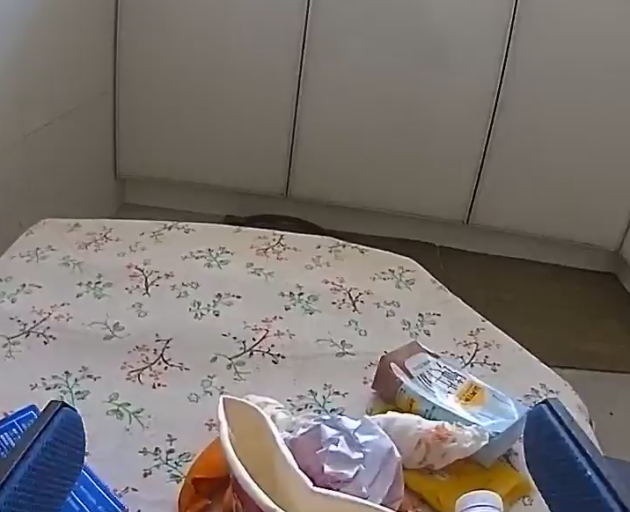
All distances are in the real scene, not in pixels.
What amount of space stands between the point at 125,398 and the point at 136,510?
0.348 ft

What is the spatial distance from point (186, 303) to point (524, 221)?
2.955 feet

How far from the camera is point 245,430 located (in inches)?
11.05

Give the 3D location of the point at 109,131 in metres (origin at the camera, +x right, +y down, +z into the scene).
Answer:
(-0.448, -0.273, 1.105)

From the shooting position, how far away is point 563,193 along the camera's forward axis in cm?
111.7

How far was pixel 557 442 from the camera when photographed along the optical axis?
9.3 centimetres

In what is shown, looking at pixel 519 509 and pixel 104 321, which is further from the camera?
pixel 104 321

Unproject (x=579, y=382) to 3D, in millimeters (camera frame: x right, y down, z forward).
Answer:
(475, 226, 874)

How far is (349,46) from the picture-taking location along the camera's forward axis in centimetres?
100.7

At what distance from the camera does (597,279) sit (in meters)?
1.195

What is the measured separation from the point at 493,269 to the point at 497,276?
0.107 ft

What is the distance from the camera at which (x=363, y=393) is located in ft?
1.434

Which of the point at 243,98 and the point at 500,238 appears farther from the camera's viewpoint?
the point at 500,238

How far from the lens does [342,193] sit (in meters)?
1.171

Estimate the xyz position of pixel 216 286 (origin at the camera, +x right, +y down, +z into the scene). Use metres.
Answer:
(-0.097, 0.030, 0.526)

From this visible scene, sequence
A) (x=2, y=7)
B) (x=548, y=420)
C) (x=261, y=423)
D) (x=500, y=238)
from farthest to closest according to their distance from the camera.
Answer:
1. (x=500, y=238)
2. (x=2, y=7)
3. (x=261, y=423)
4. (x=548, y=420)

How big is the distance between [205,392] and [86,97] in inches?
30.77

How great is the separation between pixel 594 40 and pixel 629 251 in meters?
0.495

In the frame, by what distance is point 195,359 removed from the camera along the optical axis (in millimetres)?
443

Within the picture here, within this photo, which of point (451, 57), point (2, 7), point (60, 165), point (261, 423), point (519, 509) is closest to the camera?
point (261, 423)

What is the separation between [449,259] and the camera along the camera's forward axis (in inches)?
46.81

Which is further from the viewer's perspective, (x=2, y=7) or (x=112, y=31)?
(x=112, y=31)

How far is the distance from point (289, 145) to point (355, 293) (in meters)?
0.639
